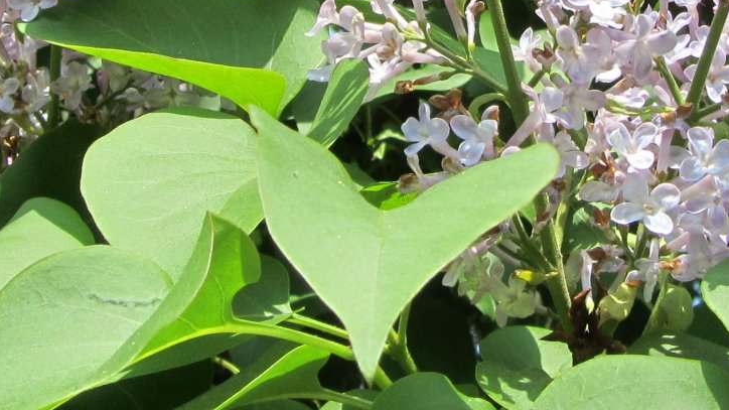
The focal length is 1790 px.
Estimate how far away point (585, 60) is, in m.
0.367
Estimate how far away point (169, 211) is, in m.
0.356
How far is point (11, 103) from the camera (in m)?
0.460
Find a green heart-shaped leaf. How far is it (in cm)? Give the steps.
Pixel: (373, 234)
Edge pixels: (272, 234), (551, 179)
Size in pixels = √((551 - 272)² + (234 - 179)²) = 284 px
True size ≈ 4.6 cm
Distance from the camera = focal length · true size / size in pixels = 1790 · 4.6 / 284 = 29.0 cm
